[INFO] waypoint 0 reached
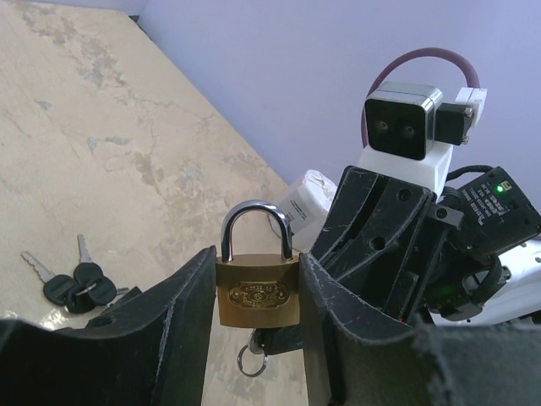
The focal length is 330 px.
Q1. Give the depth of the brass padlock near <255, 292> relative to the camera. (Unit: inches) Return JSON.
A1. {"answer_in": 5.7}

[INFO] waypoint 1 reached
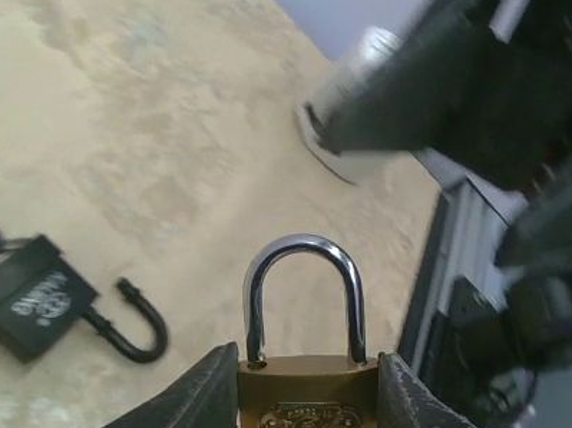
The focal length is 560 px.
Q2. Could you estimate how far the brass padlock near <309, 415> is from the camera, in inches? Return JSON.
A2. {"answer_in": 5.5}

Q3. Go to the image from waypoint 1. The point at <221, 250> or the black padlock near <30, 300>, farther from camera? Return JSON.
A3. {"answer": "point at <221, 250>"}

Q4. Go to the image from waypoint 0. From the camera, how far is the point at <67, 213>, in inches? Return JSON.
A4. {"answer_in": 13.9}

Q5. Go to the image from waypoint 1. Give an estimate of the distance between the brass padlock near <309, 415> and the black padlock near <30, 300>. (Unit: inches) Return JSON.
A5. {"answer_in": 8.1}

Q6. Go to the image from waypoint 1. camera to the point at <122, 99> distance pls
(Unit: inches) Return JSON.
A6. {"answer_in": 17.5}

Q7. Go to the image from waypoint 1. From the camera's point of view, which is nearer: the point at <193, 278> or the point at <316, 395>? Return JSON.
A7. {"answer": "point at <316, 395>"}

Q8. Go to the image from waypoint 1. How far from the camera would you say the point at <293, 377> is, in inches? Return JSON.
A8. {"answer_in": 5.4}

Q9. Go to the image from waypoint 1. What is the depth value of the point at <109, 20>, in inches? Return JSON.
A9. {"answer_in": 18.7}

